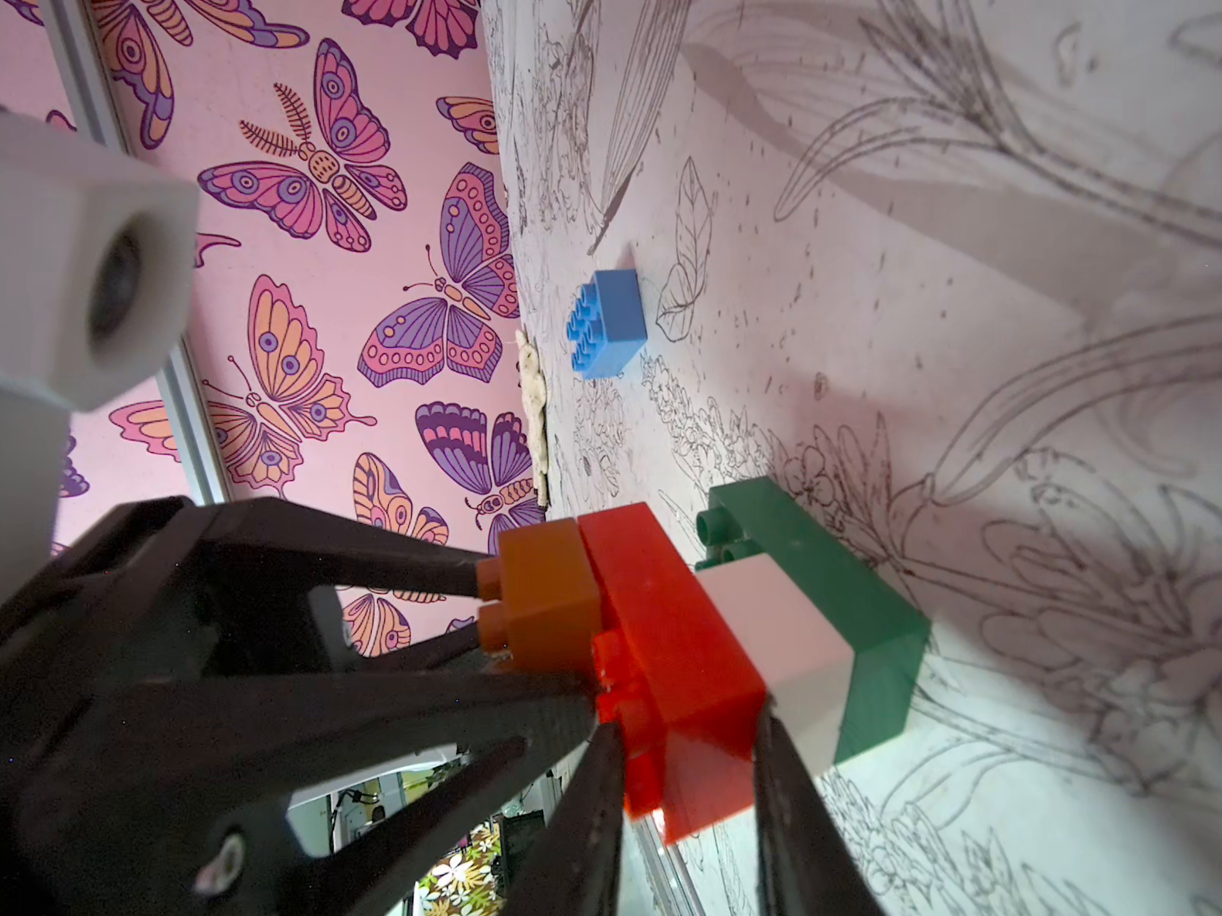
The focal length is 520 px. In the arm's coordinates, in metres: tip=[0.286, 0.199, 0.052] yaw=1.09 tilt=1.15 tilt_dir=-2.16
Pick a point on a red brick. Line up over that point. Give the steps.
Red brick: at (668, 634)
Going straight down, the gripper lands at: (692, 751)
Offset right in the picture ~ -0.012 m
Offset up in the picture ~ 0.016 m
Picture right, in the arm's axes = (cos(yaw), sin(yaw)) = (cos(1.09), sin(1.09)) = (0.462, 0.887)
Picture up, in the arm's axes = (-sin(yaw), cos(yaw)) = (-0.887, 0.462)
Move = offset right * picture right + offset up * picture up = -0.012 * (0.462, 0.887) + 0.016 * (-0.887, 0.462) = (-0.020, -0.003) m
New position = tip + move = (0.286, 0.199) + (-0.020, -0.003) = (0.266, 0.196) m
Length of the move = sqrt((-0.020)**2 + (-0.003)**2) = 0.02022 m
Already lined up (within 0.02 m)? 0.02022 >= 0.02, so no
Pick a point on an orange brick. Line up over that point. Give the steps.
Orange brick: at (551, 600)
Going straight down, the gripper lands at: (692, 751)
Offset right in the picture ~ -0.030 m
Offset up in the picture ~ 0.017 m
Picture right, in the arm's axes = (cos(yaw), sin(yaw)) = (cos(1.09), sin(1.09)) = (0.462, 0.887)
Picture up, in the arm's axes = (-sin(yaw), cos(yaw)) = (-0.887, 0.462)
Move = offset right * picture right + offset up * picture up = -0.030 * (0.462, 0.887) + 0.017 * (-0.887, 0.462) = (-0.029, -0.019) m
New position = tip + move = (0.286, 0.199) + (-0.029, -0.019) = (0.257, 0.180) m
Length of the move = sqrt((-0.029)**2 + (-0.019)**2) = 0.035 m
Already lined up (within 0.02 m)? 0.035 >= 0.02, so no
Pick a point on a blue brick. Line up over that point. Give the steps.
Blue brick: at (608, 319)
Going straight down, the gripper lands at: (692, 751)
Offset right in the picture ~ -0.164 m
Offset up in the picture ~ 0.051 m
Picture right, in the arm's axes = (cos(yaw), sin(yaw)) = (cos(1.09), sin(1.09)) = (0.462, 0.887)
Picture up, in the arm's axes = (-sin(yaw), cos(yaw)) = (-0.887, 0.462)
Move = offset right * picture right + offset up * picture up = -0.164 * (0.462, 0.887) + 0.051 * (-0.887, 0.462) = (-0.121, -0.122) m
New position = tip + move = (0.286, 0.199) + (-0.121, -0.122) = (0.165, 0.077) m
Length of the move = sqrt((-0.121)**2 + (-0.122)**2) = 0.172 m
Already lined up (within 0.02 m)? 0.172 >= 0.02, so no
